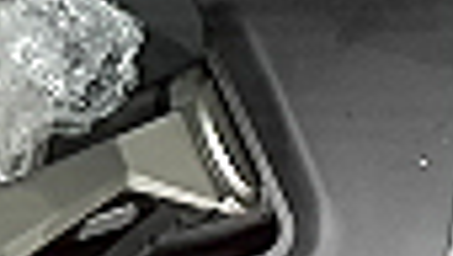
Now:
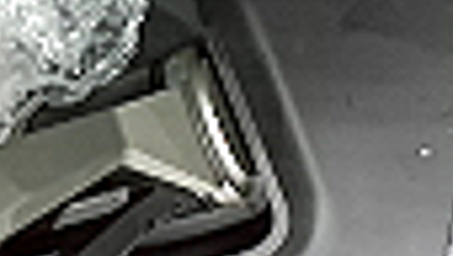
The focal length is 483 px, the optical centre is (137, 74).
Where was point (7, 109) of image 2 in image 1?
[23, 144]
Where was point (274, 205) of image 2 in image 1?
[279, 215]
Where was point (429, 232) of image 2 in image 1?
[429, 236]
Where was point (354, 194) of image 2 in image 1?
[356, 203]
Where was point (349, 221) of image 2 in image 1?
[352, 228]
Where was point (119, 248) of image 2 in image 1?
out of view
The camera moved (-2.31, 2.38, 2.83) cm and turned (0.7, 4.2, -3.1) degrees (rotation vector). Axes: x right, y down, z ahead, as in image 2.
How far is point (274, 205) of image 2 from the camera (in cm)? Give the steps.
Same point in image 1: (279, 215)
Lens distortion: small
Corrected for the turn = (279, 215) rotated by (-0.7, -4.2, 3.1) degrees = (234, 225)
Shift in x = 234 - 274 = -40 px
Pixels from centre = 234 - 137 = 97 px
Depth = (focal length * move right - pixels from centre * move ahead) / shift = (483 * (-2.31) - 97 * 2.83) / (-40) = (-1115.73 - 274.51) / (-40) = -1390.24 / (-40) = 34.8 cm
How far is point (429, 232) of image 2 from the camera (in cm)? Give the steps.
Same point in image 1: (429, 236)
Lens distortion: small
Corrected for the turn = (429, 236) rotated by (-0.7, -4.2, 3.1) degrees = (375, 250)
Shift in x = 375 - 429 = -54 px
Pixels from centre = 375 - 137 = 238 px
Depth = (focal length * move right - pixels from centre * move ahead) / shift = (483 * (-2.31) - 238 * 2.83) / (-54) = (-1115.73 - 673.54) / (-54) = -1789.27 / (-54) = 33.1 cm
